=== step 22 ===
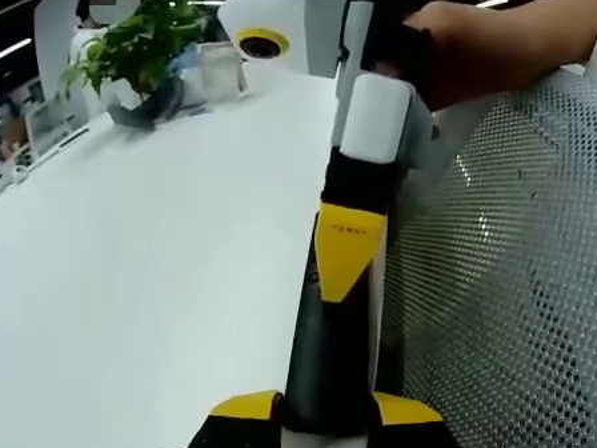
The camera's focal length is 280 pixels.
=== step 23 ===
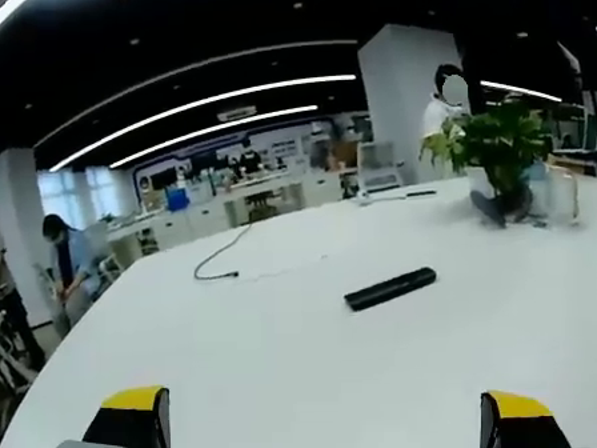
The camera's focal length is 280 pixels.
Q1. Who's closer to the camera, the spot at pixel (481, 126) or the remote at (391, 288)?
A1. the remote at (391, 288)

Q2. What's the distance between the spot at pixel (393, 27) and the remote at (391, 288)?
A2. 336.1 cm

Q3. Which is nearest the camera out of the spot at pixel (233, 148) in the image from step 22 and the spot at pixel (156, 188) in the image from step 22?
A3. the spot at pixel (156, 188) in the image from step 22

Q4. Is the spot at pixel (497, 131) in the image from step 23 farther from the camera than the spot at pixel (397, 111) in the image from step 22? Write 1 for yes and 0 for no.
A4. 1

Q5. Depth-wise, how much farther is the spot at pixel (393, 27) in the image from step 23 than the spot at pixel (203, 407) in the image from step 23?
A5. 230.7 cm

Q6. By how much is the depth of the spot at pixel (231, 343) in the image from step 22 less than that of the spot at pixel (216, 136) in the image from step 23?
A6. 451.6 cm

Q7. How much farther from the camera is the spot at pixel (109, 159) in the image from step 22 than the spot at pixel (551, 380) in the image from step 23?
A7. 25.6 cm

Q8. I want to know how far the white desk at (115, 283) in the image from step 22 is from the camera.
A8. 18.4 cm

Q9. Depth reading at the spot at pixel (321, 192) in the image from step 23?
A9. 282.2 cm

